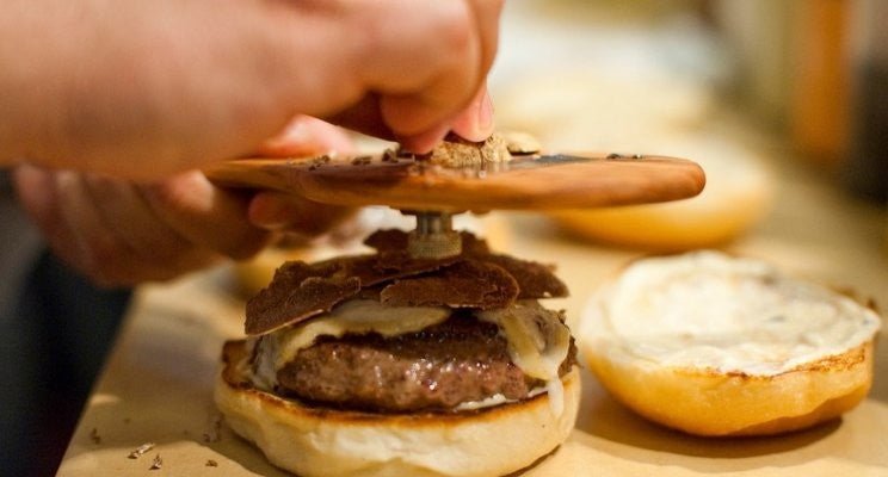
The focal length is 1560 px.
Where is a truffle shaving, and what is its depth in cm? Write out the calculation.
Location: (456, 287)
Opposite edges: (380, 295), (517, 283)
Apparent span = sqrt((517 - 380)^2 + (295 - 283)^2) = 138 px
Actual span: about 4.3 cm
Distance = focal length * actual span / apparent span = 1560 * 4.3 / 138 = 48.6 cm
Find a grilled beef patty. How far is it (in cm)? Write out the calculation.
Location: (408, 369)
Opposite edges: (277, 376), (573, 359)
Apparent span = sqrt((573 - 277)^2 + (376 - 359)^2) = 296 px
Actual span: about 9.0 cm
Distance = focal length * actual span / apparent span = 1560 * 9.0 / 296 = 47.4 cm
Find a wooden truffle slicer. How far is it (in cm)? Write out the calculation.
Location: (468, 186)
Opposite edges: (217, 183), (704, 183)
Apparent span = 704 - 217 = 487 px
Actual span: about 13.8 cm
Distance = focal length * actual span / apparent span = 1560 * 13.8 / 487 = 44.2 cm
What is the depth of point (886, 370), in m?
0.576
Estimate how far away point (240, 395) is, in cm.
49.5
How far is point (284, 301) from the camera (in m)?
0.495
